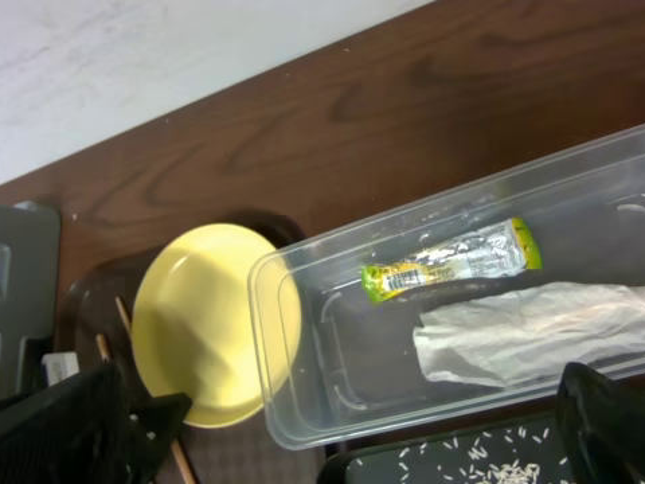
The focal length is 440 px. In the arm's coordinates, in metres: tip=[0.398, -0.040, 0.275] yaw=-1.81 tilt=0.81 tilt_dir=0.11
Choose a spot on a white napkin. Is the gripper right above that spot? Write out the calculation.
White napkin: pixel (503, 340)
Going straight down, the gripper lands at: (456, 390)
Offset right in the image ≈ 0.039 m
Offset up in the image ≈ 0.036 m
Image right, in the arm's axes = (cos(yaw), sin(yaw)) = (cos(-1.81), sin(-1.81)) = (-0.237, -0.972)
Image up, in the arm's axes = (-sin(yaw), cos(yaw)) = (0.972, -0.237)
Move = offset right × image right + offset up × image up = 0.039 × (-0.237, -0.972) + 0.036 × (0.972, -0.237) = (0.026, -0.046) m
New position = tip + move = (0.398, -0.040) + (0.026, -0.046) = (0.424, -0.086) m
Distance to move = √(0.026² + (-0.046)²) = 0.053 m
Lined up (within 0.02 m)? 0.053 ≥ 0.02, so no
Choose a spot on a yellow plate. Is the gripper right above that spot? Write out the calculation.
Yellow plate: pixel (192, 331)
Going straight down, the gripper lands at: (456, 390)
Offset right in the image ≈ -0.254 m
Offset up in the image ≈ 0.054 m
Image right, in the arm's axes = (cos(yaw), sin(yaw)) = (cos(-1.81), sin(-1.81)) = (-0.237, -0.972)
Image up, in the arm's axes = (-sin(yaw), cos(yaw)) = (0.972, -0.237)
Move = offset right × image right + offset up × image up = -0.254 × (-0.237, -0.972) + 0.054 × (0.972, -0.237) = (0.113, 0.234) m
New position = tip + move = (0.398, -0.040) + (0.113, 0.234) = (0.511, 0.194) m
Distance to move = √(0.113² + 0.234²) = 0.260 m
Lined up (within 0.02 m)? 0.260 ≥ 0.02, so no
